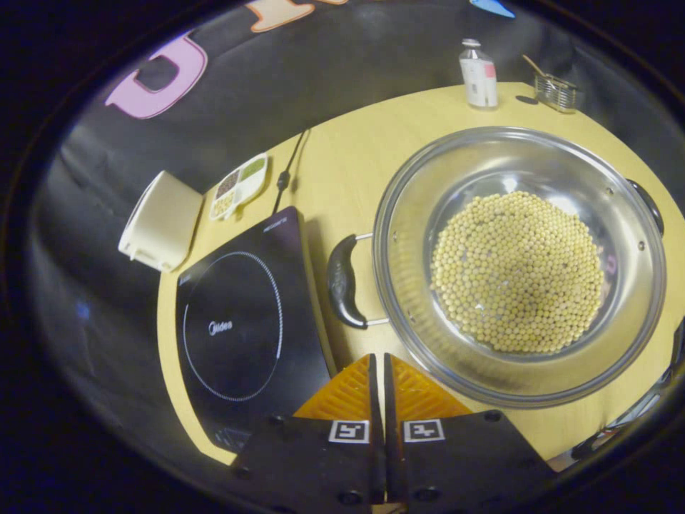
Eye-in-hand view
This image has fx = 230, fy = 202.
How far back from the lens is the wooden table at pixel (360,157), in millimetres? 343 mm
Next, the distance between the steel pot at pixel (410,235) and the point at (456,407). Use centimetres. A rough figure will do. 17 cm
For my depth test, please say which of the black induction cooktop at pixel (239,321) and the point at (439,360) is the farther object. The black induction cooktop at pixel (239,321)
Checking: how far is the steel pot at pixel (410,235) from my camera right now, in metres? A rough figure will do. 0.21 m
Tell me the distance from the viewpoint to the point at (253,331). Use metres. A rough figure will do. 0.21 m
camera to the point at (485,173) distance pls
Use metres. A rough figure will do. 0.21 m
